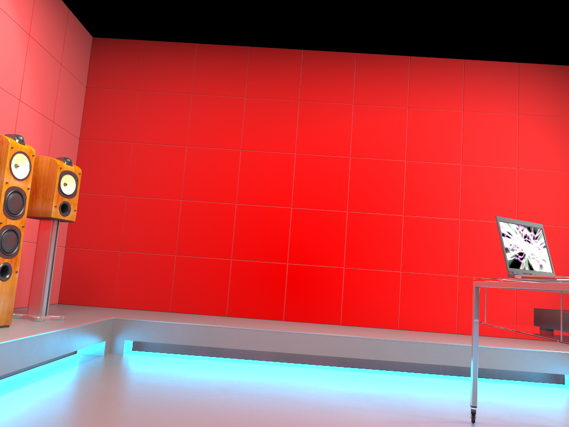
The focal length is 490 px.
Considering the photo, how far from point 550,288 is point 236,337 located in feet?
7.45

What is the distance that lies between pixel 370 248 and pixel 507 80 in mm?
2008

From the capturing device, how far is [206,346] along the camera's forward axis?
3.50 m

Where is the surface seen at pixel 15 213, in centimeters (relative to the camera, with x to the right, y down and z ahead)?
(-146, 0, 268)

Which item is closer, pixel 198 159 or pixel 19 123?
pixel 19 123

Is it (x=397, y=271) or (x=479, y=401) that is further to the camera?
(x=397, y=271)

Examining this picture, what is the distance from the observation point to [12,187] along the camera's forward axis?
2.65 m

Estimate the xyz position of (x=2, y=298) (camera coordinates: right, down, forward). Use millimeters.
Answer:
(-1497, 450, 2616)

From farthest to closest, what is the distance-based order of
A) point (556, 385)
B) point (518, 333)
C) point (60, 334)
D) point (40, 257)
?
point (518, 333) > point (556, 385) > point (40, 257) > point (60, 334)

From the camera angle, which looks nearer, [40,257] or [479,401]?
[479,401]

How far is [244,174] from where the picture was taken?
4471 mm

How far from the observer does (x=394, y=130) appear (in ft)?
14.8

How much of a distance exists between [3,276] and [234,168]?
225 cm

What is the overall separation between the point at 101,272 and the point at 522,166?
12.8 feet

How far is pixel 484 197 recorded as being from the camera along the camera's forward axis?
4402mm

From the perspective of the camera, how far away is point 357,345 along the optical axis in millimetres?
3480

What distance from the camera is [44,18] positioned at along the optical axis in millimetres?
3812

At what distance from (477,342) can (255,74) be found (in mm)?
3147

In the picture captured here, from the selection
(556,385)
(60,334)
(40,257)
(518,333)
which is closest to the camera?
(60,334)

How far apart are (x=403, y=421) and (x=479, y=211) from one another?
259 centimetres

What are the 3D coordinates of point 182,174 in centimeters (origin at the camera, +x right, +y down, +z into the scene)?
(-93, -36, 449)

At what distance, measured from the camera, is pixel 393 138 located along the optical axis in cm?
449

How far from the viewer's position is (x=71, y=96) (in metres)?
4.33
